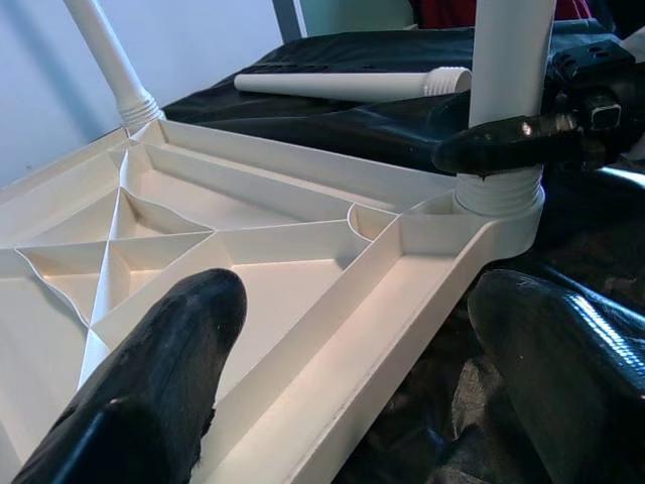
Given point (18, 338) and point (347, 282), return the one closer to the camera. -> The closer one is point (347, 282).
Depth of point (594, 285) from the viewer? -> It's roughly 20 centimeters from the lens.
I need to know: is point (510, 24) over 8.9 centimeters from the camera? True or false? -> true
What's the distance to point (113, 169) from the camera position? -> 46 centimeters from the camera.
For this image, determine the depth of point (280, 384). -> Close to 18 centimeters.
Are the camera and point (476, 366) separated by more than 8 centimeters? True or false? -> true
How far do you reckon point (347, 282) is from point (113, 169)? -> Somewhere around 37 centimeters.
